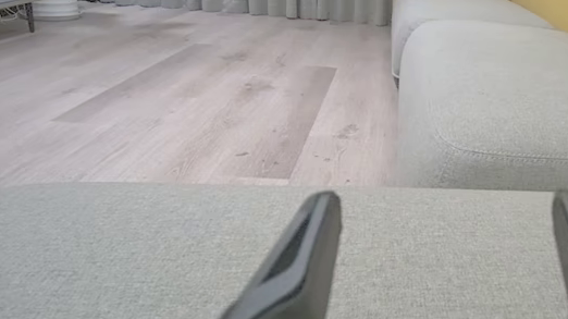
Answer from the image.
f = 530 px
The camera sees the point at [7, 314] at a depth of 0.32 metres.
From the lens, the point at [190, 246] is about 0.37 metres away.
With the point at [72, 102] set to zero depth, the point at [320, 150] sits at -0.40 metres.
